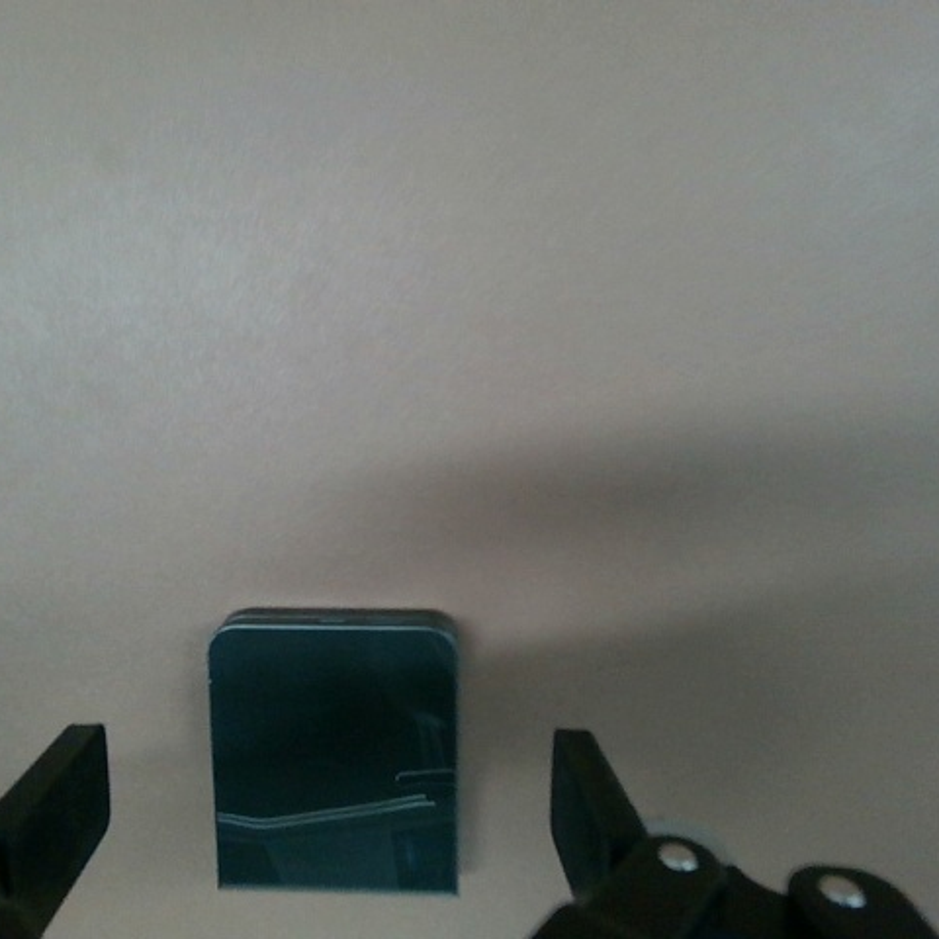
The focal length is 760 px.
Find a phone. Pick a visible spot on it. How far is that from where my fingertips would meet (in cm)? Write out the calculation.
Where the fingertips would meet: at (336, 748), depth ≈ 16.4 cm
Phone: at (335, 703), depth ≈ 21.6 cm
Ahead = object depth - fingertip depth = 21.6 - 16.4 = 5.2 cm
Right of the fingertips ≈ -0.4 cm
Down from the fingertips ≈ 0.6 cm
Straight-line distance = sqrt(ahead^2 + right^2 + down^2) = sqrt(5.2^2 + (-0.4)^2 + 0.6^2) = 5.2 cm
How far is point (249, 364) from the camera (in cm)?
22.2
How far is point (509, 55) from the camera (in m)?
0.21
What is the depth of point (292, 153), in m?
0.21
